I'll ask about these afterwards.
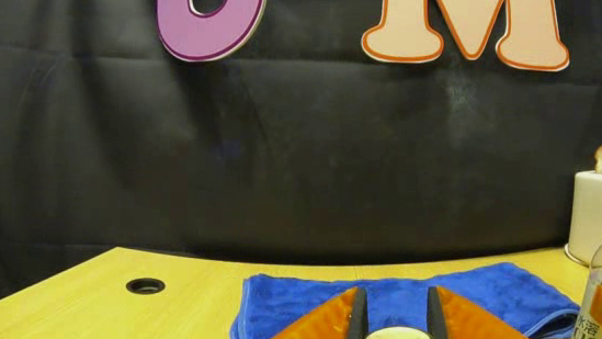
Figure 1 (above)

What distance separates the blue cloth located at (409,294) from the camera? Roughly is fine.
33 cm

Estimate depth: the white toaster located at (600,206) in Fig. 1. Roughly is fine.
34 cm

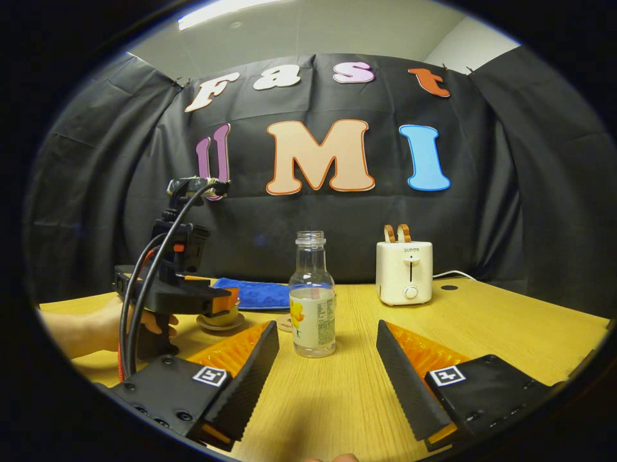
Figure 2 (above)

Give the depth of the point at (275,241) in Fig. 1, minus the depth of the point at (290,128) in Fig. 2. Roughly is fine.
-13 cm

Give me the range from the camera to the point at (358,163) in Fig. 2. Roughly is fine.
63 cm

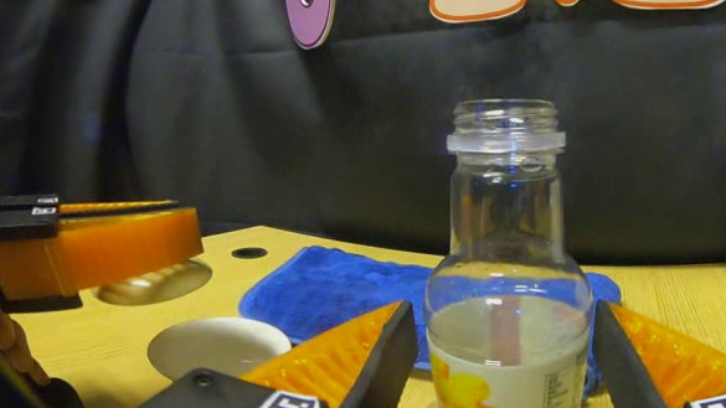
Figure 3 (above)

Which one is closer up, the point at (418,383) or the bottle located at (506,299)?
The bottle located at (506,299)

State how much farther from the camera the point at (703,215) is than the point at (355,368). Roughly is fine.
22 cm

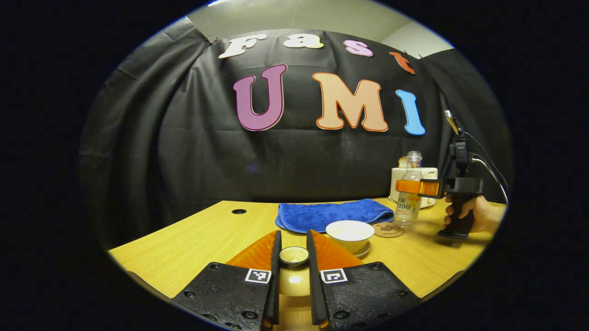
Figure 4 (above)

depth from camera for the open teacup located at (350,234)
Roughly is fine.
21 cm

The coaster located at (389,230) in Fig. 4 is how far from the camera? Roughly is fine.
27 cm

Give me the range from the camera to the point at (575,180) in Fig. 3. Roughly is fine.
41 cm

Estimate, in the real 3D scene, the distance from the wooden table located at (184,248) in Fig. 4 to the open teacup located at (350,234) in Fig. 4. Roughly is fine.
31 cm

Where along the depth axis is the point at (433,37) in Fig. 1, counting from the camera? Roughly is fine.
41 cm

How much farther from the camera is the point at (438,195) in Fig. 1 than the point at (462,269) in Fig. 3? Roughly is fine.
35 cm

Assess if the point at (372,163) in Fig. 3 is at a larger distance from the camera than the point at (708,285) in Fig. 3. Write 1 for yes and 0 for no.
1

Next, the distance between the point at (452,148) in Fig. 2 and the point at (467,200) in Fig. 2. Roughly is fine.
23 cm

